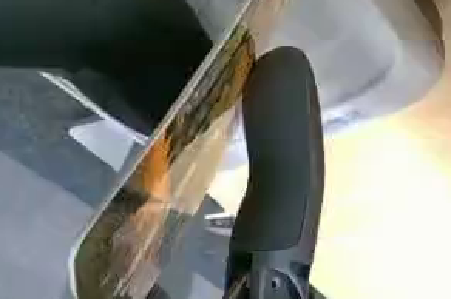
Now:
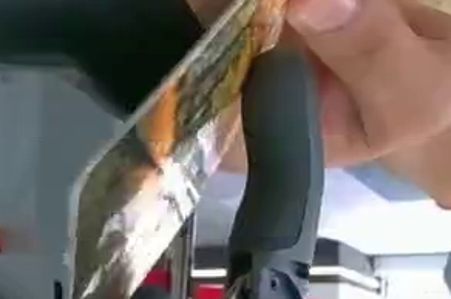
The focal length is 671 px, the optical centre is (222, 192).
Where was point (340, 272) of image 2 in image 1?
out of view
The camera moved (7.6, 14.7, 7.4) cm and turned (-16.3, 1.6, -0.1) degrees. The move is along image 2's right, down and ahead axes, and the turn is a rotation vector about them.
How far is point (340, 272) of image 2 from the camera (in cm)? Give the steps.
In image 1: out of view, so can't triangulate
Depth ~ 573.3 cm
